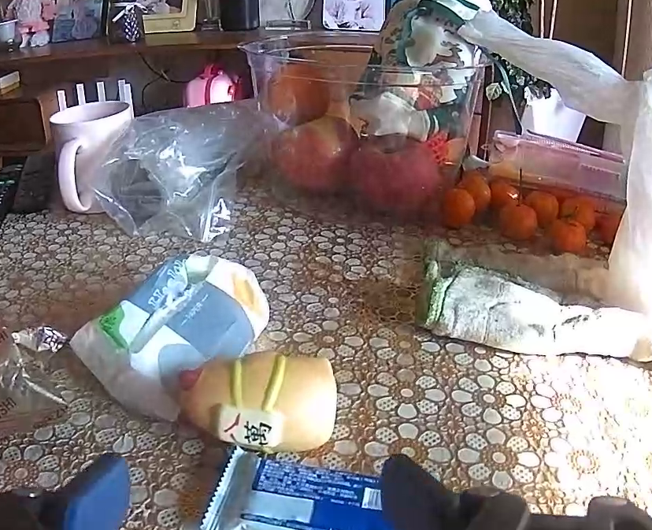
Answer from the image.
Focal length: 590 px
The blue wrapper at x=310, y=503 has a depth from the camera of 239 mm.
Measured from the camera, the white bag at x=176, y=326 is 308 mm away.
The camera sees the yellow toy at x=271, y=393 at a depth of 260 mm.
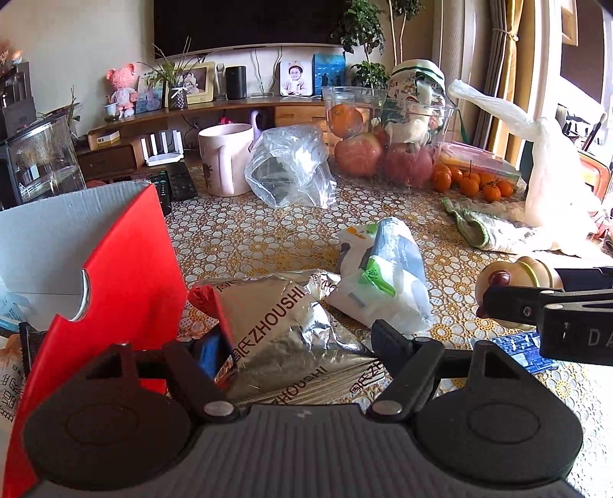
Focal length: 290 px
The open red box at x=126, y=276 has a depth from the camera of 138 mm.
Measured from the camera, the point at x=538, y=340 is 174 mm away.
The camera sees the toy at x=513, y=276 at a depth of 135 mm.
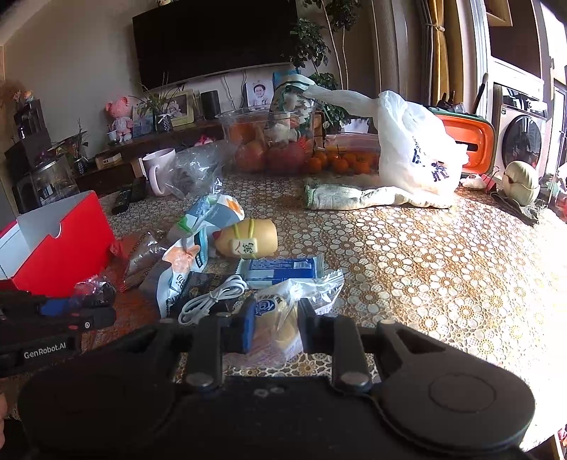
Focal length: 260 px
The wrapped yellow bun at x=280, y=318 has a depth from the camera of 133 mm.
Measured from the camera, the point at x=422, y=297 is 244 mm away.
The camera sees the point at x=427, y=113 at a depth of 381 mm.
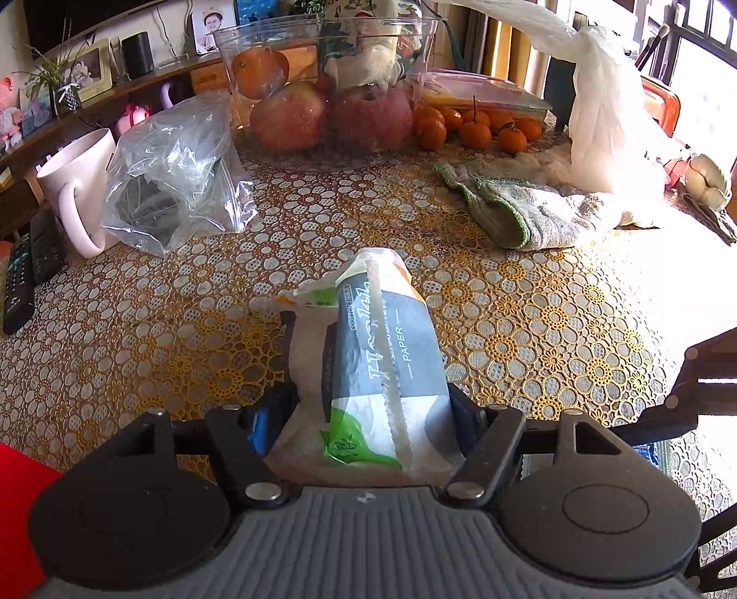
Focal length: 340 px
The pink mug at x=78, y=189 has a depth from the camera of 186 mm.
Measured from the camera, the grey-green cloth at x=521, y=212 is 228 mm away.
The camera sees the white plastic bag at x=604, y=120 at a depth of 226 mm.
